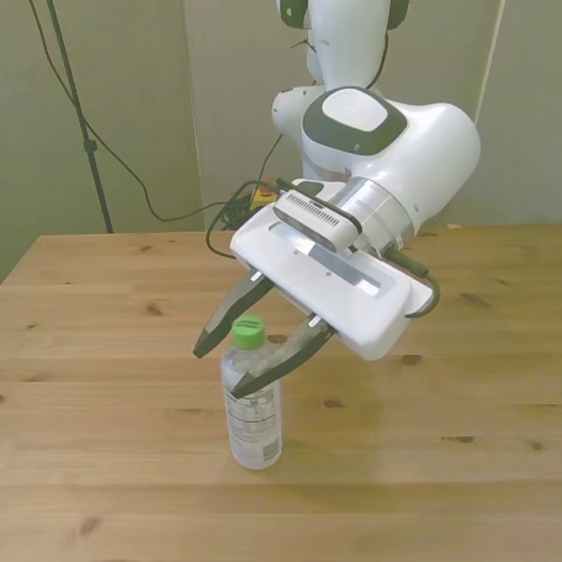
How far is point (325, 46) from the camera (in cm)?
62.7
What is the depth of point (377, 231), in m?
0.43
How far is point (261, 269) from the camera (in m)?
0.47
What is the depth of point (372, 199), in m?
0.44
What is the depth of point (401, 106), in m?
0.49
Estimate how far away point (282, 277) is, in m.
0.45
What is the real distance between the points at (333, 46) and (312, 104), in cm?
16.7
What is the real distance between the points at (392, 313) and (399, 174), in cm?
13.9
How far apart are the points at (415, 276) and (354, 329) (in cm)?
7.6
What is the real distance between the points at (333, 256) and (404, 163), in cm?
11.0
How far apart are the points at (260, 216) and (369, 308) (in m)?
0.16
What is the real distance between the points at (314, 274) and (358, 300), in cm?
5.1
